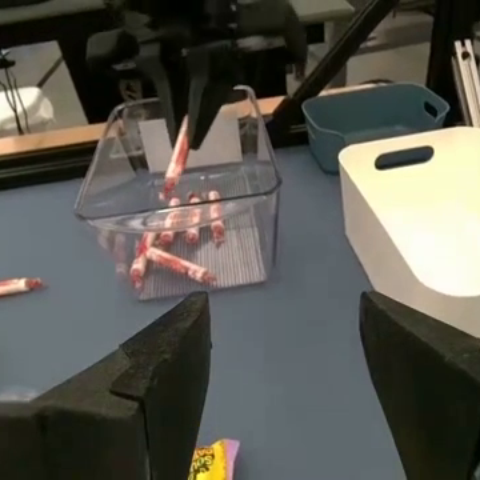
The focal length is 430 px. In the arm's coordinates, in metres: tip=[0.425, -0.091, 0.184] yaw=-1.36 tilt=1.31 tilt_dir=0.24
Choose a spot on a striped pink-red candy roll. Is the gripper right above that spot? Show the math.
Striped pink-red candy roll: at (160, 258)
Spot straight below the gripper: below the image
Offset right in the image ~ -0.091 m
Offset up in the image ~ 0.193 m
Image right, in the arm's axes = (cos(yaw), sin(yaw)) = (cos(-1.36), sin(-1.36)) = (0.209, -0.978)
Image up, in the arm's axes = (-sin(yaw), cos(yaw)) = (0.978, 0.209)
Move = offset right * image right + offset up * image up = -0.091 * (0.209, -0.978) + 0.193 * (0.978, 0.209) = (0.170, 0.129) m
Goal = tip + move = (0.425, -0.091) + (0.170, 0.129) = (0.595, 0.038) m
Length of the move = sqrt(0.170**2 + 0.129**2) = 0.213 m
Lined up (within 0.02 m)? 0.213 >= 0.02, so no
